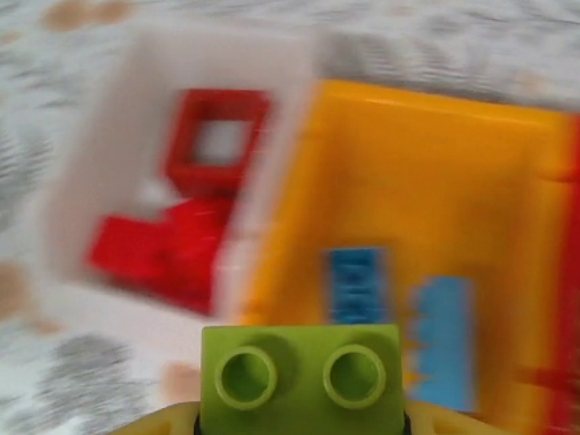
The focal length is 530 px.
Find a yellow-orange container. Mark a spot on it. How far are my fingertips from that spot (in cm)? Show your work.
Where the fingertips would meet: at (301, 430), depth ≈ 9.3 cm
Yellow-orange container: at (447, 182), depth ≈ 29.4 cm
Ahead = object depth - fingertip depth = 29.4 - 9.3 = 20.1 cm
Right of the fingertips ≈ 8.4 cm
Down from the fingertips ≈ -6.2 cm
Distance = sqrt(ahead^2 + right^2 + down^2) = sqrt(20.1^2 + 8.4^2 + (-6.2)^2) = 22.6 cm
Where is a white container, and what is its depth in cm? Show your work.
Position in the image: (109, 173)
Opposite edges: (108, 335), (212, 20)
Size in pixels = sqrt((212 - 108)^2 + (335 - 20)^2) = 332 px
True size ≈ 18.2 cm
Distance = focal length * true size / size in pixels = 530 * 18.2 / 332 = 29.1 cm
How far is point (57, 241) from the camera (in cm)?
26.9
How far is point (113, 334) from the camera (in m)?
0.272
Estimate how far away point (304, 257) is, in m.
0.264
